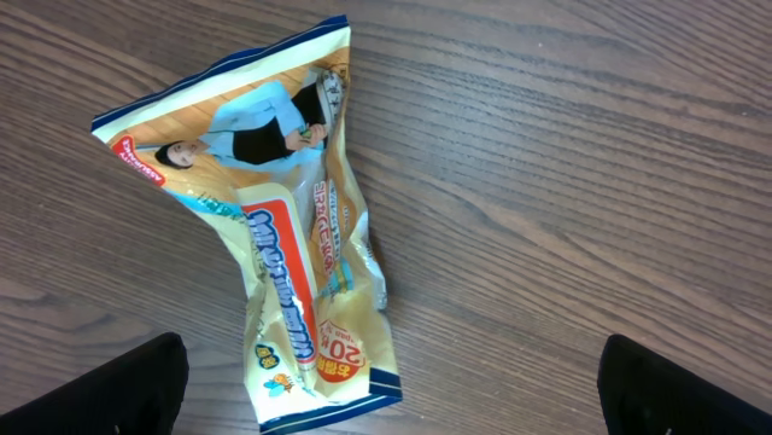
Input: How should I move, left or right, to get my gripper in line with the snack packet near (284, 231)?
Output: left
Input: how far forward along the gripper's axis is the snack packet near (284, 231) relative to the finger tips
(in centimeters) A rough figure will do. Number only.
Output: 8
